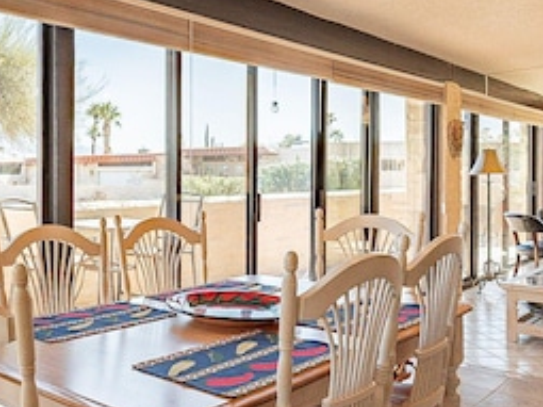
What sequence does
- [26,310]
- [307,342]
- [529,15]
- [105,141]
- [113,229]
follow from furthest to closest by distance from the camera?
[529,15]
[105,141]
[113,229]
[307,342]
[26,310]

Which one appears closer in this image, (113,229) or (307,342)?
(307,342)

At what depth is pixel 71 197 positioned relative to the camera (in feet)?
10.1

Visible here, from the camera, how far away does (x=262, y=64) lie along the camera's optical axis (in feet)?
13.5

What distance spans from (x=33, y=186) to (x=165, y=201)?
881 millimetres

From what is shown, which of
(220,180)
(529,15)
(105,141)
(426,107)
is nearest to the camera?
(105,141)

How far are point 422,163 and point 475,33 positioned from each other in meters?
1.54

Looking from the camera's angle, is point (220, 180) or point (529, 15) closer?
point (220, 180)

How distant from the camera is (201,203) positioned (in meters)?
3.75

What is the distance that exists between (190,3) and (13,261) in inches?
74.6

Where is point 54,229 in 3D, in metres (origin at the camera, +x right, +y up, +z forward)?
(-0.79, -0.09, 2.37)

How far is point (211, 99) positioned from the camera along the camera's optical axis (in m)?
4.04

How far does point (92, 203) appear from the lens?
3247 millimetres

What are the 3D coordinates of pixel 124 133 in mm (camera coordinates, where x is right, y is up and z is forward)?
(-770, 365, 3429)

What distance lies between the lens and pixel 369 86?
17.5 ft

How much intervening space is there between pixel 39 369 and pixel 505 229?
788 centimetres

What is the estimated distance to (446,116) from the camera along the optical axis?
6.65 m

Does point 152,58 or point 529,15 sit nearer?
point 152,58

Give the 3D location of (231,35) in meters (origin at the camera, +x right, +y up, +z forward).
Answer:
(-0.24, 0.96, 3.82)

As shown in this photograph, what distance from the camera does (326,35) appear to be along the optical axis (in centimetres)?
488

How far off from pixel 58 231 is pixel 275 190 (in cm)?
241

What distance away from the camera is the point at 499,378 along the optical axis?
4.28 m

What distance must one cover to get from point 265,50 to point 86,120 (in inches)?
53.9
